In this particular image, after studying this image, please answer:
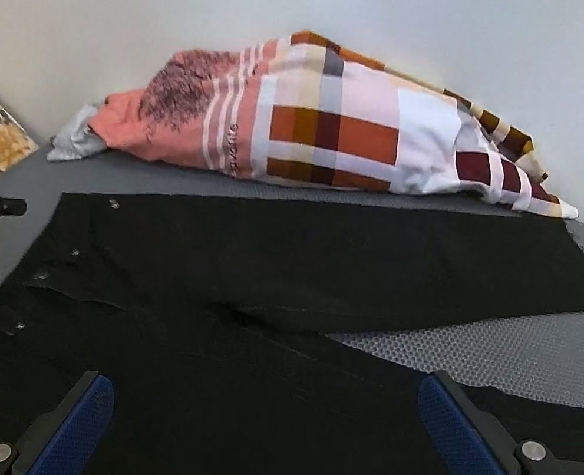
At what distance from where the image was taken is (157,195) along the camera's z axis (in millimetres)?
465

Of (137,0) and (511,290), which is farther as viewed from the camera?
(137,0)

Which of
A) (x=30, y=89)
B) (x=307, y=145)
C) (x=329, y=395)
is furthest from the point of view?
(x=30, y=89)

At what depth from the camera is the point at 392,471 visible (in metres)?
0.20

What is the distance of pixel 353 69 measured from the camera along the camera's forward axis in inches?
20.05

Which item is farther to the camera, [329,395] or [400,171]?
[400,171]

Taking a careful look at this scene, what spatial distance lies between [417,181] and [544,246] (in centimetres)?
21.1

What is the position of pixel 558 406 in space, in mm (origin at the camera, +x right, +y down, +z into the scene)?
(241, 141, 230)

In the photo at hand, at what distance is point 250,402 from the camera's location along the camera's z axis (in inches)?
9.38

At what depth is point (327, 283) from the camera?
356 mm

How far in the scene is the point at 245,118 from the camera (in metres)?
0.47

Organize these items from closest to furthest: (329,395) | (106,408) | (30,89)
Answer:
(106,408) → (329,395) → (30,89)

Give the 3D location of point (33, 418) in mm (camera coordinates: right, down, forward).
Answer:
(-198, 136, 201)

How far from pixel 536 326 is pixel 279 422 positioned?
28.7 cm

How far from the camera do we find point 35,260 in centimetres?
35.4

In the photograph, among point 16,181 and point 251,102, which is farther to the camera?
point 16,181

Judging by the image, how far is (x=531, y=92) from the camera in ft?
1.63

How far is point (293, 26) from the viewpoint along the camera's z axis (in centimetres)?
54.2

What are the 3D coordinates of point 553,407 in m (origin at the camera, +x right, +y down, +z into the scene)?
(0.233, 0.140, 0.230)

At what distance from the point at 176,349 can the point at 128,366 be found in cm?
4.2

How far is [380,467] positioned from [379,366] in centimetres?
8.5

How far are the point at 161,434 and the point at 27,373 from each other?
0.424 feet

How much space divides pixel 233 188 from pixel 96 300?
0.26 m
